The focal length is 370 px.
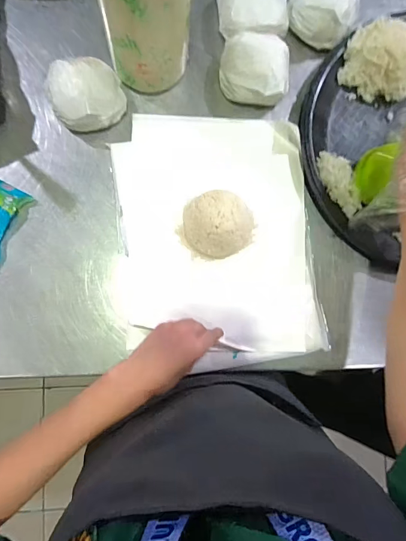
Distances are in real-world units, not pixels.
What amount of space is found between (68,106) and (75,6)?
0.170m

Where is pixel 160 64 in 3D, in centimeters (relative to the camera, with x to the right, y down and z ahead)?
(-4.9, -24.0, 44.0)

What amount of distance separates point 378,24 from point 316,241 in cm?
28.4

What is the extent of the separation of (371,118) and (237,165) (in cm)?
20.2

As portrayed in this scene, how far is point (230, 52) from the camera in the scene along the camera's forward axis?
47.1cm

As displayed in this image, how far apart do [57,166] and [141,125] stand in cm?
12.1

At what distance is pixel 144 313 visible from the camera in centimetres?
47.3

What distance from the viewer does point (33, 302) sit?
47.5cm

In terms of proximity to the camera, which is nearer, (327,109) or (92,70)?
(92,70)

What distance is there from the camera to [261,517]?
18.8cm

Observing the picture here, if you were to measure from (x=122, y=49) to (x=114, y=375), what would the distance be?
36.0cm

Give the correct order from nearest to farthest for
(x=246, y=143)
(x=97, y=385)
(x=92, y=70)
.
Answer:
(x=97, y=385), (x=92, y=70), (x=246, y=143)

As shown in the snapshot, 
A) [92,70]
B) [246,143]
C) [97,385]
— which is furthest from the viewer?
[246,143]

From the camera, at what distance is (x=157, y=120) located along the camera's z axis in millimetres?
491

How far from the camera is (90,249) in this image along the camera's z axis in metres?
0.474

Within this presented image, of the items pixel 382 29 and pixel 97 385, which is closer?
pixel 97 385

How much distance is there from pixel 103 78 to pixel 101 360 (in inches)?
13.48

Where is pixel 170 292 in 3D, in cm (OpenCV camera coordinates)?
(-4.2, 2.9, 47.8)

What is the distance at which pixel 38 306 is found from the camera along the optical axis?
47.6 cm

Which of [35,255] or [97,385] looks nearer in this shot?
[97,385]

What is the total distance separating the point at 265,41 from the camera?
17.94 inches

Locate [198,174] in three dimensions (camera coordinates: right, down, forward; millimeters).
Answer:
(-6, -125, 487)

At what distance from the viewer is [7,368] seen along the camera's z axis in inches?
18.37
